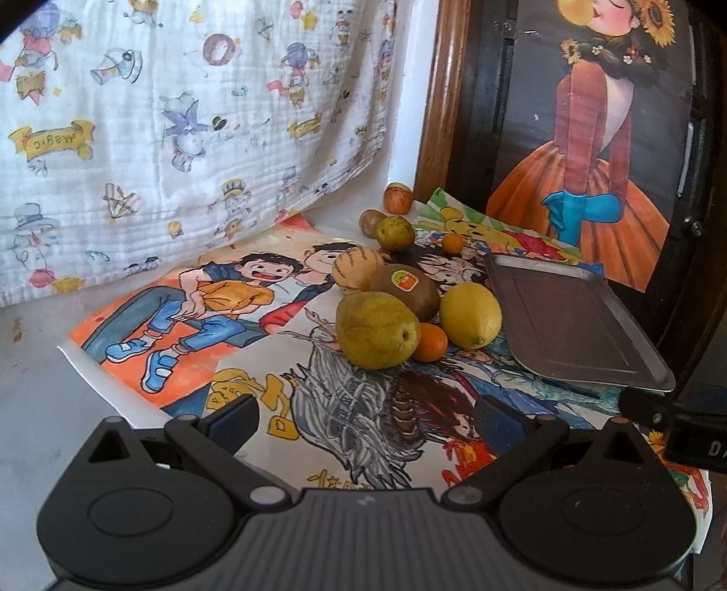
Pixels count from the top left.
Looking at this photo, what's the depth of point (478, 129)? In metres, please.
about 0.815 m
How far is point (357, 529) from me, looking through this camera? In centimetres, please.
about 4.9 cm
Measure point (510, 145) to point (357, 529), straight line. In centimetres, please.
about 99.5 cm
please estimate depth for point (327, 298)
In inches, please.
about 12.5 in
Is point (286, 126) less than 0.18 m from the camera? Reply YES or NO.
NO
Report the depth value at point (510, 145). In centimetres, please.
about 79.7 cm
